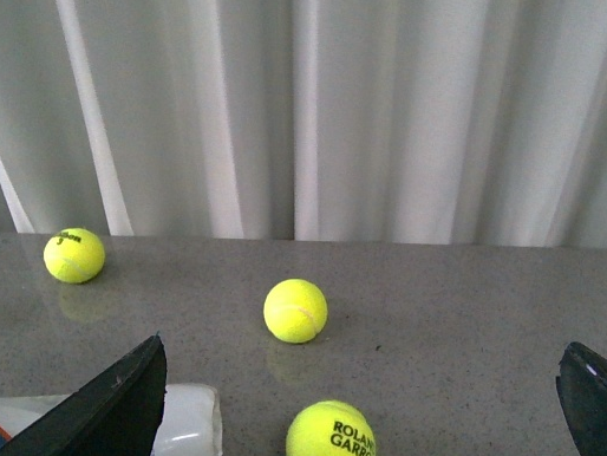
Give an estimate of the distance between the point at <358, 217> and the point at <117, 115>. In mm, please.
about 364 mm
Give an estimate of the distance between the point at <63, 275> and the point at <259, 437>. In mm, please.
about 338 mm
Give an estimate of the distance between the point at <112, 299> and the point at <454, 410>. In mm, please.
about 408 mm
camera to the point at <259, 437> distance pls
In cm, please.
about 39.3 cm
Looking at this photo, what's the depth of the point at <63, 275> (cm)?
about 57.8 cm
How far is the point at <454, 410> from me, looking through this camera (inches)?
about 16.6 in
